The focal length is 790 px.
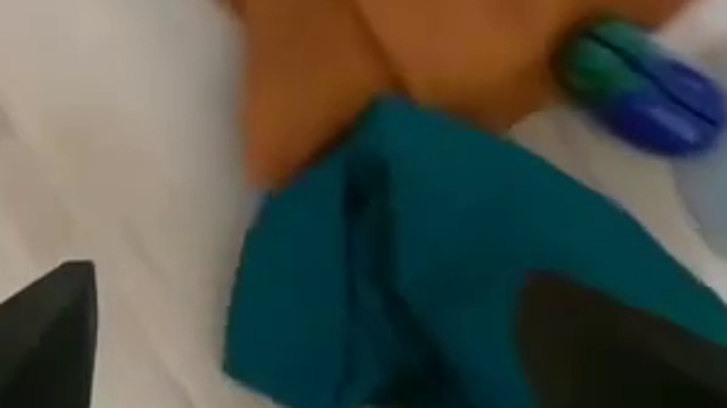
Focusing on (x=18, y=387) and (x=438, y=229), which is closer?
(x=18, y=387)

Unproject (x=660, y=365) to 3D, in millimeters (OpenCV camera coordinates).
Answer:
(29, 16, 86)

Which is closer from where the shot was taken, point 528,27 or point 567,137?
point 528,27

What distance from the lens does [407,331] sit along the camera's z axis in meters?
0.249

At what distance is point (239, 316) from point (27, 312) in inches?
6.45

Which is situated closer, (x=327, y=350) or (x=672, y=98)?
(x=327, y=350)

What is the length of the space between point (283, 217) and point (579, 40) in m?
0.108

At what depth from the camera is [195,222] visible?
0.258m

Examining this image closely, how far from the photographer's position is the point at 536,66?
26.5 centimetres

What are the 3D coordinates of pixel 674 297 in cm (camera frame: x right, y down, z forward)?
(9.4, 2.9, 26.5)

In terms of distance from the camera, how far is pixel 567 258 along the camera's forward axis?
0.248 metres

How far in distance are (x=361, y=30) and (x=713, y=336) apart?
0.155 metres

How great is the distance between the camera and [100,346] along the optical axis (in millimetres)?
250

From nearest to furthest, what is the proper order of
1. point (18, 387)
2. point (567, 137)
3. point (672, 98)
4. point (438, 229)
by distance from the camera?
point (18, 387) → point (438, 229) → point (672, 98) → point (567, 137)

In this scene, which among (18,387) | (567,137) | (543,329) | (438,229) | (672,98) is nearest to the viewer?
(18,387)

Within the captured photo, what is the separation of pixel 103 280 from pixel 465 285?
0.373ft

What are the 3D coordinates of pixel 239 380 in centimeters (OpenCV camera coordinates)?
(-4.0, 5.6, 25.0)

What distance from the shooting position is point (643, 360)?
0.088 m

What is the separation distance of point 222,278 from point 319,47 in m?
0.084

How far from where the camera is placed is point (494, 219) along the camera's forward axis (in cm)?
24.0

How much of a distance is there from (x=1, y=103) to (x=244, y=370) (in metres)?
0.114

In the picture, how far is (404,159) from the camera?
0.224 meters

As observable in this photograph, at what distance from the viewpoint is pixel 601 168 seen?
0.305 meters
